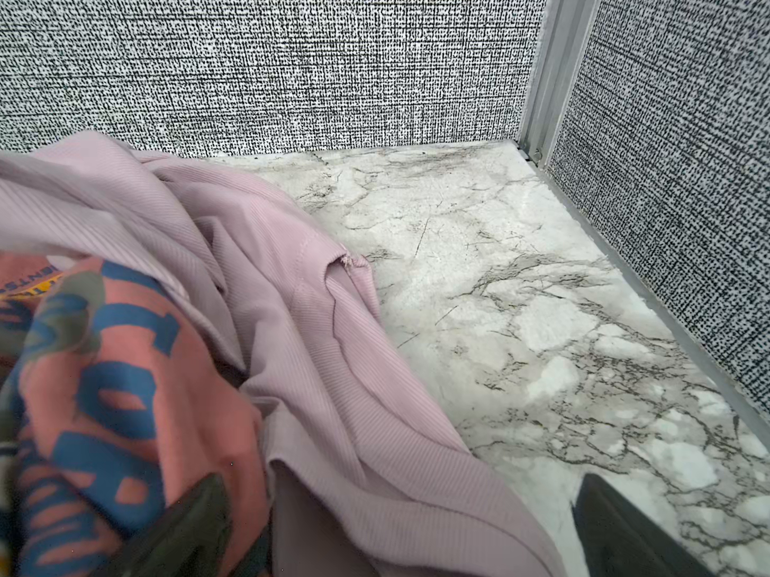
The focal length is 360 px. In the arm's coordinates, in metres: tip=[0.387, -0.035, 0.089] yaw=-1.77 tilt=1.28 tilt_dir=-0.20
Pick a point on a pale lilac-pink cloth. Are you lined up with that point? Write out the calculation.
Pale lilac-pink cloth: at (191, 233)
Going straight down, the gripper lands at: (398, 569)
Error right in the picture: about -0.097 m
Error up in the picture: about 0.106 m
Picture right, in the arm's axes = (cos(yaw), sin(yaw)) = (cos(-1.77), sin(-1.77)) = (-0.198, -0.980)
Picture up, in the arm's axes = (-sin(yaw), cos(yaw)) = (0.980, -0.198)
Move = error right * picture right + error up * picture up = -0.097 * (-0.198, -0.980) + 0.106 * (0.980, -0.198) = (0.123, 0.074) m
Target = tip + move = (0.387, -0.035) + (0.123, 0.074) = (0.510, 0.039) m
Distance to move = sqrt(0.123^2 + 0.074^2) = 0.144 m
Lined up (within 0.02 m)? 0.144 >= 0.02, so no
